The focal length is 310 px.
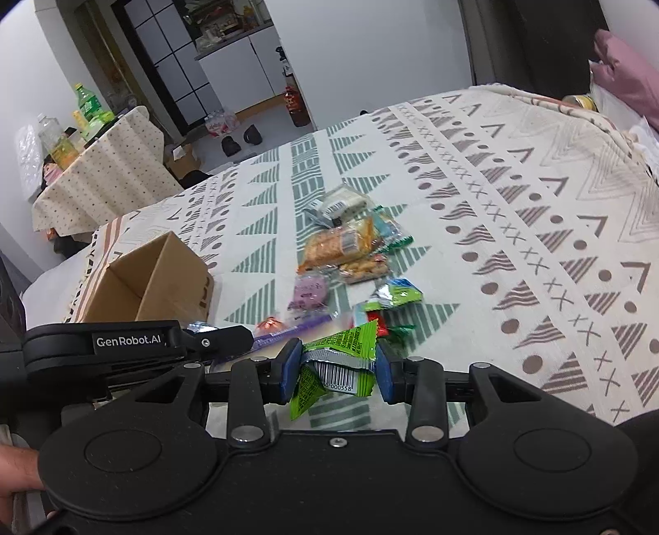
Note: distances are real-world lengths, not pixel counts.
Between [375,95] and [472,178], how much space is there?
4.275 ft

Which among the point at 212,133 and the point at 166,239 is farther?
the point at 212,133

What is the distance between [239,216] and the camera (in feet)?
1.665

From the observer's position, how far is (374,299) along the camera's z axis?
260 millimetres

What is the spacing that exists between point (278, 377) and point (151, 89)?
3.638 metres

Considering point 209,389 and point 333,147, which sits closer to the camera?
point 209,389

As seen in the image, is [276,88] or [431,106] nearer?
[431,106]

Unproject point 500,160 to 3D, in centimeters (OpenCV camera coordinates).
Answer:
(23.2, -15.9, 37.7)

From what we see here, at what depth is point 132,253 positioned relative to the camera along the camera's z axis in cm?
35.2

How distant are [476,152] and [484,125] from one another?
0.296ft

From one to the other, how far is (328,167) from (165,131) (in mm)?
3244

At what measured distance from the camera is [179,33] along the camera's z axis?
205.7cm

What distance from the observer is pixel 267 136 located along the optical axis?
6.431 ft

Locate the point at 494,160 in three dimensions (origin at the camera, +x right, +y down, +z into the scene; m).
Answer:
(0.224, -0.158, 0.380)

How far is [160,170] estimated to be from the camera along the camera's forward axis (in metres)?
0.896

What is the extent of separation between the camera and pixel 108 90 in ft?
6.666

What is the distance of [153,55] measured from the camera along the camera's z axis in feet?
7.070

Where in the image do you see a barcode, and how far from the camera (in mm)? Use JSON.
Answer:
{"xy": [339, 378], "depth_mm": 128}
